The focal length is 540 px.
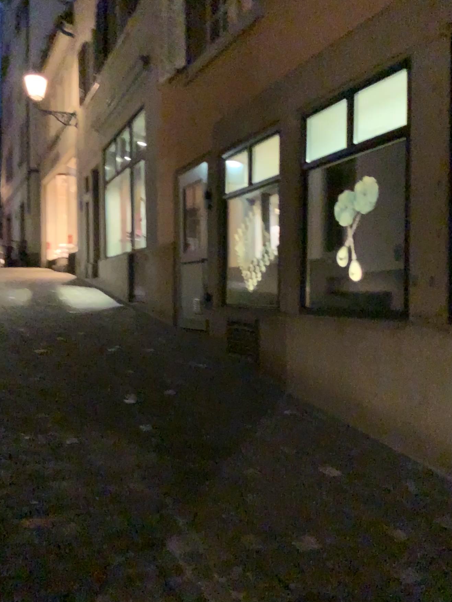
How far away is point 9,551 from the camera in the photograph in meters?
2.11

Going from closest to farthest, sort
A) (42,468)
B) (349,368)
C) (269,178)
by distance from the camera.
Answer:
(42,468)
(349,368)
(269,178)

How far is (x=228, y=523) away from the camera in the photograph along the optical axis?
2.44 m

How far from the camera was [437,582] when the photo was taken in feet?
6.78

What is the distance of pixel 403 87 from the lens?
3.36 metres

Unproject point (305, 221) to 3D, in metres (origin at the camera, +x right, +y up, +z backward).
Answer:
(0.65, 0.65, -4.44)

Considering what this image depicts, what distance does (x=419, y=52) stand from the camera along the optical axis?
10.4 ft

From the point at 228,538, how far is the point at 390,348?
5.28 feet

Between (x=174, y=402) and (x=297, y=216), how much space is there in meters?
1.78

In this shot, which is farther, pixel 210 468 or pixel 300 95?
pixel 300 95

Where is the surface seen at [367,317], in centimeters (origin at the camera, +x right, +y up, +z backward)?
(93, -11, -359)

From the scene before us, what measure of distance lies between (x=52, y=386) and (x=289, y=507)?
7.75 feet

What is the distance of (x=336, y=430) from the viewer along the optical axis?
360 centimetres

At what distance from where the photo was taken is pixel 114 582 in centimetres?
199

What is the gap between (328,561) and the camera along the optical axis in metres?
2.18

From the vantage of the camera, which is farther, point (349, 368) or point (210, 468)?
point (349, 368)

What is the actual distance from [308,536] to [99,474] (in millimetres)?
1132

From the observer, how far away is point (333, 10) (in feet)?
12.8

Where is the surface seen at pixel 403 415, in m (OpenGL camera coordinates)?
(1.06, -0.68, -3.25)

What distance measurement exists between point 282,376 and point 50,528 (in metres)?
2.59

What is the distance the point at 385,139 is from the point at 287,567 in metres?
2.61

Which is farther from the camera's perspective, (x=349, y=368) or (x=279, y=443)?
(x=349, y=368)

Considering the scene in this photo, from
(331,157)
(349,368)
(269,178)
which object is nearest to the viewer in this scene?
(349,368)
